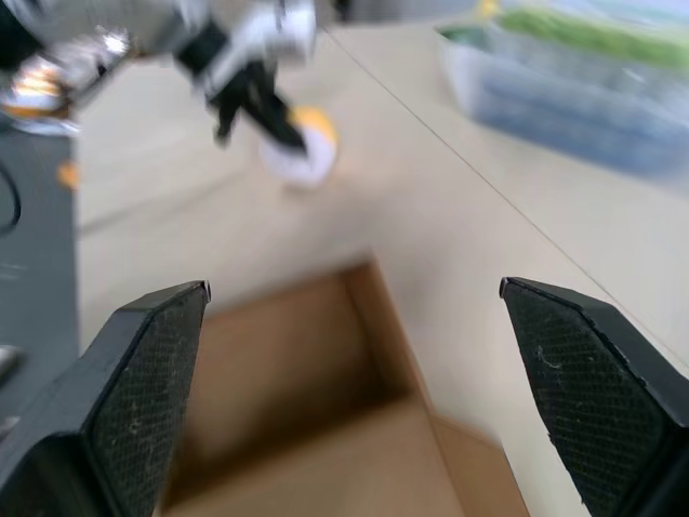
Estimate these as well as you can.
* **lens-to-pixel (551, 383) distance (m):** 0.083
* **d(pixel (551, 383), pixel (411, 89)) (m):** 0.557
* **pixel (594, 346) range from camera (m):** 0.070
